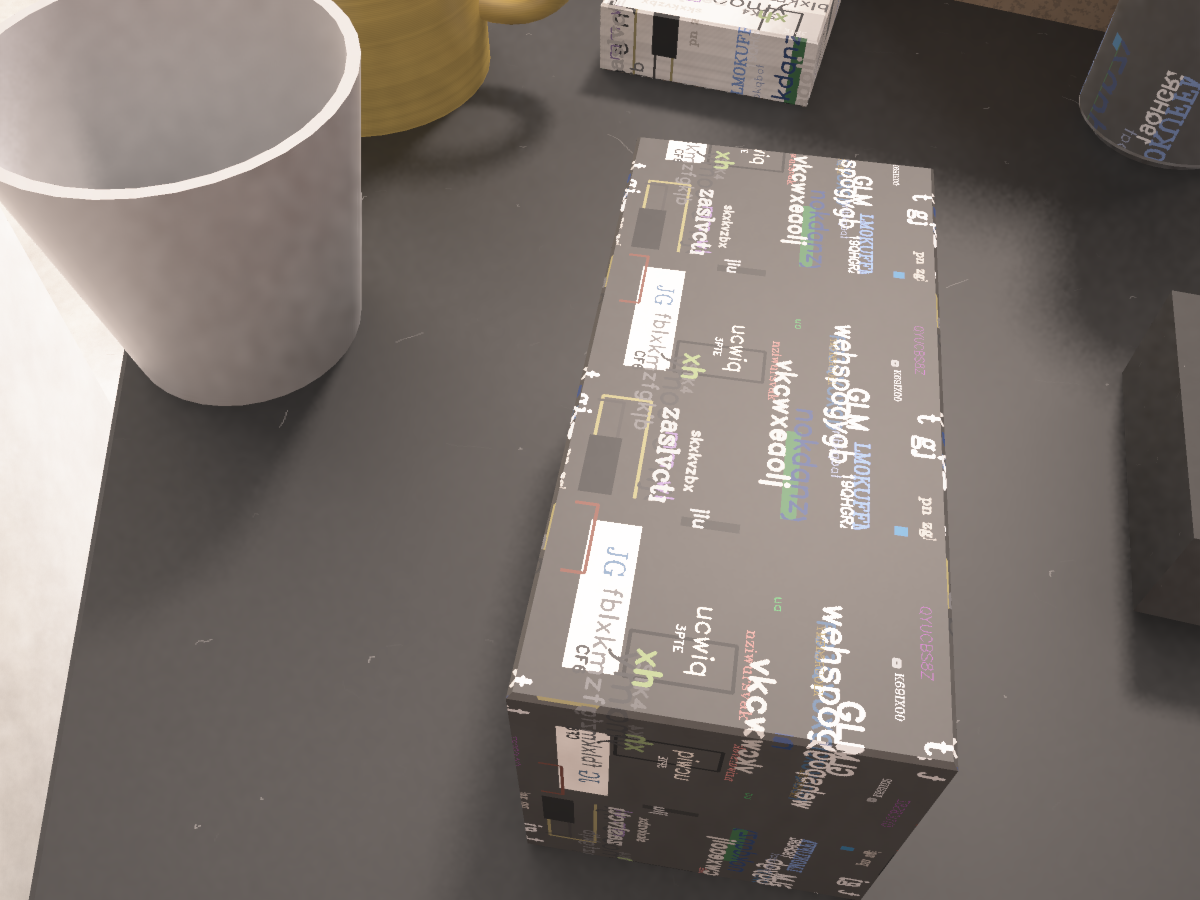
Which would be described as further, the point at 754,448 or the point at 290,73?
the point at 290,73

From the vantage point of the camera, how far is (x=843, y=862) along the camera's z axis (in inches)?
7.07

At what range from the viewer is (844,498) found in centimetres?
16.9

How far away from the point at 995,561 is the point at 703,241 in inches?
4.02

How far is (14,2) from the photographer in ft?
6.662

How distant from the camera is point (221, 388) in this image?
259 millimetres

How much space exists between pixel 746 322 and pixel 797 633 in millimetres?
63

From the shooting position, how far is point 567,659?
15.2 centimetres

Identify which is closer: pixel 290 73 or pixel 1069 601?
pixel 1069 601

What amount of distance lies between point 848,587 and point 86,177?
210 mm

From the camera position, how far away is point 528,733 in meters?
0.157

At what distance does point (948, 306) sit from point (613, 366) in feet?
0.465

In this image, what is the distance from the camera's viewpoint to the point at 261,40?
0.257 m

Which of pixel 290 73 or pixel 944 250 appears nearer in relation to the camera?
pixel 290 73

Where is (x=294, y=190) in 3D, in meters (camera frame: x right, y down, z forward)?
(-0.063, -0.053, 0.217)

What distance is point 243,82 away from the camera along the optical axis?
26.6 centimetres

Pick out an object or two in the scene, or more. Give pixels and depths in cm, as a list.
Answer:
- cup (221, 243): 21.5 cm

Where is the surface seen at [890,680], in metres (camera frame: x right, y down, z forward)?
(0.041, 0.033, 0.150)
